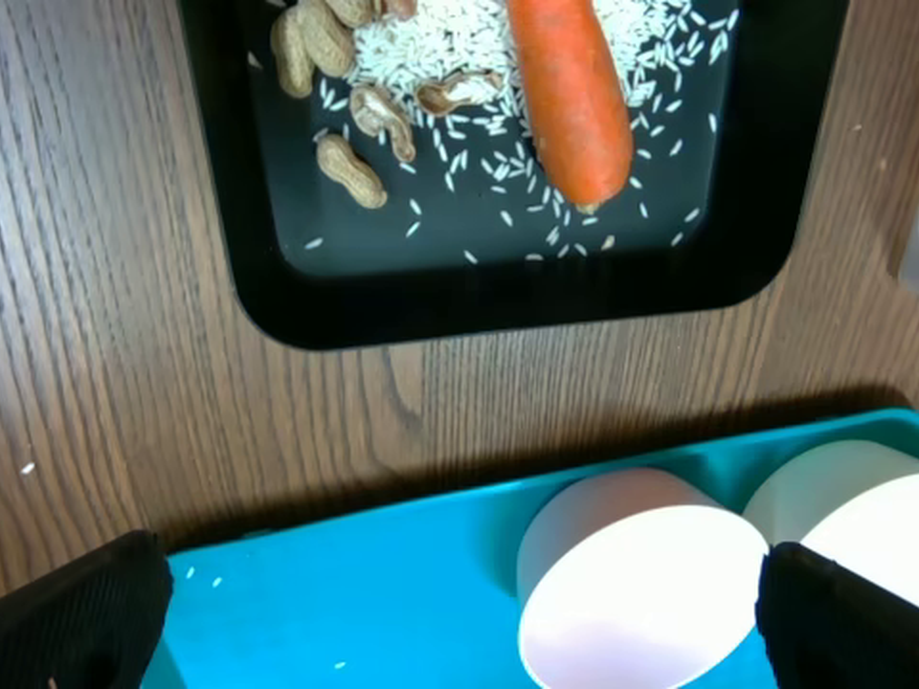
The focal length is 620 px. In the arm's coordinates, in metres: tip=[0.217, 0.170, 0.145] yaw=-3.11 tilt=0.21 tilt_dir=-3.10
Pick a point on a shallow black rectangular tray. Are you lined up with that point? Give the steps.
Shallow black rectangular tray: at (368, 295)
Where the gripper would land: (377, 261)
Offset right in the image ~ -0.004 m
Offset up in the image ~ -0.011 m
Image right, in the arm's axes = (cos(yaw), sin(yaw)) = (cos(-3.11), sin(-3.11)) = (-1.000, -0.032)
Image up, in the arm's axes = (-sin(yaw), cos(yaw)) = (0.032, -1.000)
Move = offset right * image right + offset up * image up = -0.004 * (-1.000, -0.032) + (-0.011) * (0.032, -1.000) = (0.004, 0.011) m
New position = tip + move = (0.217, 0.170) + (0.004, 0.011) = (0.221, 0.181) m
Distance to move = sqrt(0.004**2 + 0.011**2) = 0.012 m
Lined up (within 0.02 m)? 0.012 < 0.02, so yes
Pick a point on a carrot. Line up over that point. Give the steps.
Carrot: at (571, 83)
Where the gripper would land: (377, 261)
Offset right in the image ~ 0.058 m
Offset up in the image ~ 0.062 m
Image right, in the arm's axes = (cos(yaw), sin(yaw)) = (cos(-3.11), sin(-3.11)) = (-1.000, -0.032)
Image up, in the arm's axes = (-sin(yaw), cos(yaw)) = (0.032, -1.000)
Move = offset right * image right + offset up * image up = 0.058 * (-1.000, -0.032) + 0.062 * (0.032, -1.000) = (-0.056, -0.064) m
New position = tip + move = (0.217, 0.170) + (-0.056, -0.064) = (0.161, 0.106) m
Distance to move = sqrt((-0.056)**2 + (-0.064)**2) = 0.085 m
Already lined up (within 0.02 m)? 0.085 >= 0.02, so no
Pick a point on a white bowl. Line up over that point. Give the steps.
White bowl: at (887, 513)
Where the gripper would land: (377, 261)
Offset right in the image ~ 0.220 m
Offset up in the image ~ -0.116 m
Image right, in the arm's axes = (cos(yaw), sin(yaw)) = (cos(-3.11), sin(-3.11)) = (-1.000, -0.032)
Image up, in the arm's axes = (-sin(yaw), cos(yaw)) = (0.032, -1.000)
Move = offset right * image right + offset up * image up = 0.220 * (-1.000, -0.032) + (-0.116) * (0.032, -1.000) = (-0.224, 0.109) m
New position = tip + move = (0.217, 0.170) + (-0.224, 0.109) = (-0.007, 0.279) m
Distance to move = sqrt((-0.224)**2 + 0.109**2) = 0.249 m
Already lined up (within 0.02 m)? 0.249 >= 0.02, so no
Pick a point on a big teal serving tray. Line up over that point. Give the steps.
Big teal serving tray: at (362, 600)
Where the gripper would land: (377, 261)
Offset right in the image ~ -0.015 m
Offset up in the image ~ -0.172 m
Image right, in the arm's axes = (cos(yaw), sin(yaw)) = (cos(-3.11), sin(-3.11)) = (-1.000, -0.032)
Image up, in the arm's axes = (-sin(yaw), cos(yaw)) = (0.032, -1.000)
Move = offset right * image right + offset up * image up = -0.015 * (-1.000, -0.032) + (-0.172) * (0.032, -1.000) = (0.009, 0.172) m
New position = tip + move = (0.217, 0.170) + (0.009, 0.172) = (0.226, 0.342) m
Distance to move = sqrt(0.009**2 + 0.172**2) = 0.172 m
Already lined up (within 0.02 m)? 0.172 >= 0.02, so no
